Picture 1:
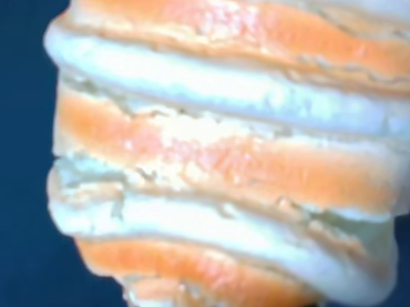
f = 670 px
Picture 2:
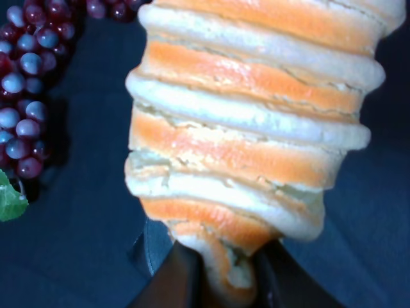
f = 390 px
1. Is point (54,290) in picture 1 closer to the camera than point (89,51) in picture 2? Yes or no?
Yes
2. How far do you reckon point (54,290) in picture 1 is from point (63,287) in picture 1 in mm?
Approx. 4 millimetres
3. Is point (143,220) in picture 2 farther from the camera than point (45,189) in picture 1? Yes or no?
Yes
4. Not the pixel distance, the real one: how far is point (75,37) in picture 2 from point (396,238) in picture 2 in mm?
Approx. 332 millimetres
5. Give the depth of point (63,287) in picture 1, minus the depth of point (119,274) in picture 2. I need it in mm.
-52 millimetres
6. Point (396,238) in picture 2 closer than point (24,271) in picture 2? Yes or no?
Yes
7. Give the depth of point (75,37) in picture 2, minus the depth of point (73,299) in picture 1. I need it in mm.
101 millimetres
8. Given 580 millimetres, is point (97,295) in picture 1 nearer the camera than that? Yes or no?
Yes
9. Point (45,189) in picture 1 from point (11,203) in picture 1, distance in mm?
Approx. 15 millimetres
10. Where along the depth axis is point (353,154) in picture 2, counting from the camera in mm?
Approx. 296 millimetres
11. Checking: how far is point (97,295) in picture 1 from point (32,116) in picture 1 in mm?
Approx. 80 millimetres
